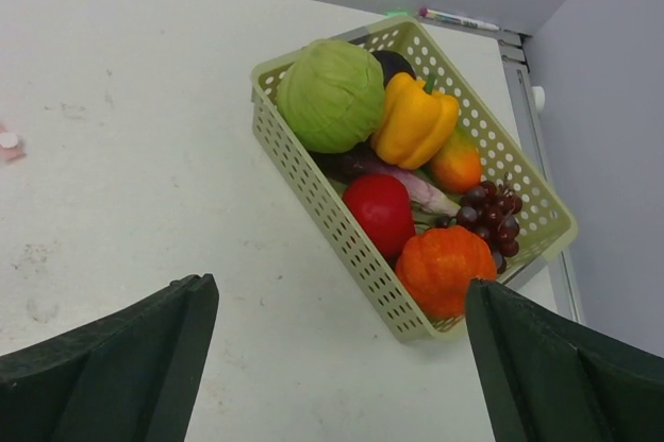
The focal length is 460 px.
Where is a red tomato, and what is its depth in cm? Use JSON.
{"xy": [378, 201], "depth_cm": 40.7}
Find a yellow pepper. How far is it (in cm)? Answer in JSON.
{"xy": [412, 134], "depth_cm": 42.3}
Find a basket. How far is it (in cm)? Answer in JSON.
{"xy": [396, 33], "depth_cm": 50.7}
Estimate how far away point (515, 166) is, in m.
0.48
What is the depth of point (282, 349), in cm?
41.0
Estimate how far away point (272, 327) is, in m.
0.41
